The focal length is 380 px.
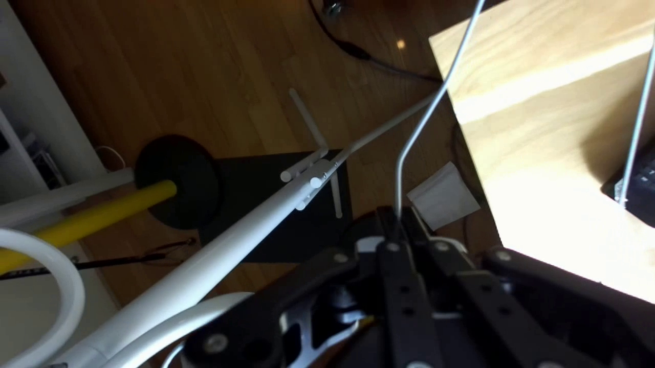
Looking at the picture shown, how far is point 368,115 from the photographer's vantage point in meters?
1.112

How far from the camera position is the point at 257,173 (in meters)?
1.254

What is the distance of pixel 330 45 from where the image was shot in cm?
107.6

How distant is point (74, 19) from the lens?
1269mm

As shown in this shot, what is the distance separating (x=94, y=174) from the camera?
133.6 cm

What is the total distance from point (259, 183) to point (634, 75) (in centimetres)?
107.3

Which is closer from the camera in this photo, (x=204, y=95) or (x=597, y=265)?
(x=597, y=265)

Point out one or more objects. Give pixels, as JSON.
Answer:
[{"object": "hanger wire", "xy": [430, 110]}]

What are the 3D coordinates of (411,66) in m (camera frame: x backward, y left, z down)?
(-1.039, -0.226, -0.334)

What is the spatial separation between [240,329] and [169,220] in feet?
4.633

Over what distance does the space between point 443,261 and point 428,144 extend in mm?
1033

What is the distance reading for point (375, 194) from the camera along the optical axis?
1.199 meters

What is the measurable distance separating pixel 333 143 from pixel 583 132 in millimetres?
864

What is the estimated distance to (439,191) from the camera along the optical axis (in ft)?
3.732

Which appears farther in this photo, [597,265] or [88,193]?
[88,193]

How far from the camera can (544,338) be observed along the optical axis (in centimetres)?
7.7

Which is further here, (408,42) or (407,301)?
(408,42)

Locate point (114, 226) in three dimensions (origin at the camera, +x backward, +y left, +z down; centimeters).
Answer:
(-151.3, 86.5, 16.1)
